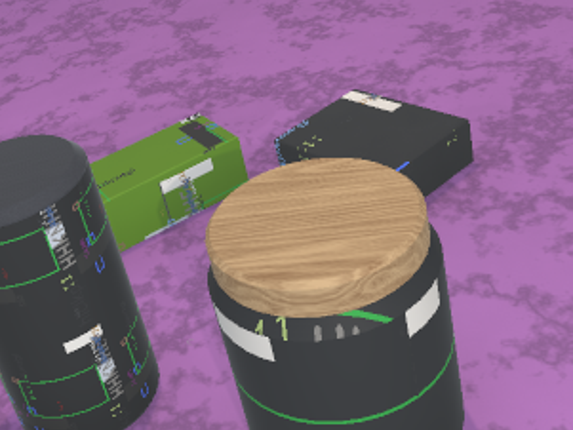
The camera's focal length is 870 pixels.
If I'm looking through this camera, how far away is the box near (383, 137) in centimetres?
48.7

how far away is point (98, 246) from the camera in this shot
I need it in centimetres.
33.9

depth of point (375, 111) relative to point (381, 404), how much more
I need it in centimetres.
21.1

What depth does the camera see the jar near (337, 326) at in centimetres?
28.5

